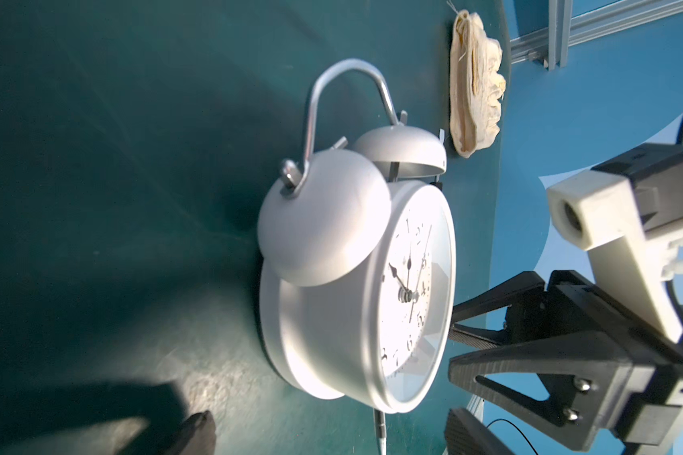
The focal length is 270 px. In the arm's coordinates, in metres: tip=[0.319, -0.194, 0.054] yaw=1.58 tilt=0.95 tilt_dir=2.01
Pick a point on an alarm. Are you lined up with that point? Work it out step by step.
Alarm: pixel (352, 292)
Going straight down, the gripper lands at: (259, 372)
Offset right in the picture ≈ 0.001 m
Offset up in the picture ≈ 0.041 m
Picture right, in the arm's axes = (cos(yaw), sin(yaw)) = (cos(1.58), sin(1.58)) = (-0.009, 1.000)
Picture up, in the arm's axes = (-sin(yaw), cos(yaw)) = (-1.000, -0.009)
Move = offset right * picture right + offset up * picture up = 0.001 * (-0.009, 1.000) + 0.041 * (-1.000, -0.009) = (-0.041, 0.001) m
Target = tip + move = (0.319, -0.194) + (-0.041, 0.001) = (0.278, -0.193) m
Length of the move = sqrt((-0.041)^2 + 0.001^2) = 0.041 m
Lined up (within 0.02 m)? 0.041 >= 0.02, so no
